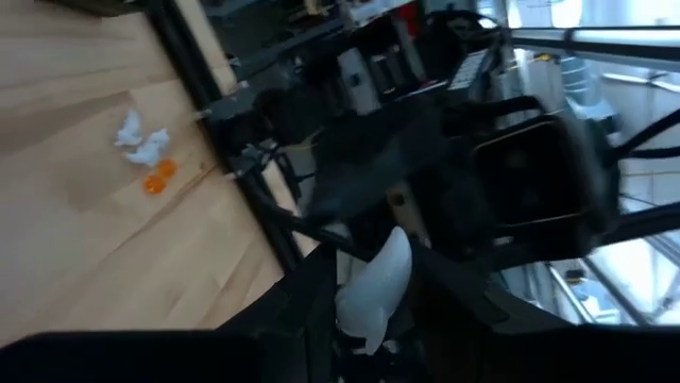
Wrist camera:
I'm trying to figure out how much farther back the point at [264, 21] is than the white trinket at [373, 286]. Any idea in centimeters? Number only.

333.1

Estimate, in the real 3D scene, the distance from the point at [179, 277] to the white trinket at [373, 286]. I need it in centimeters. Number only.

38.4

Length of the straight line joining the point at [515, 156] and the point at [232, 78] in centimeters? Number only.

63.3

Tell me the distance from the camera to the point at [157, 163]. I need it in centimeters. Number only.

42.6

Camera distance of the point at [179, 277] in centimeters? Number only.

40.8

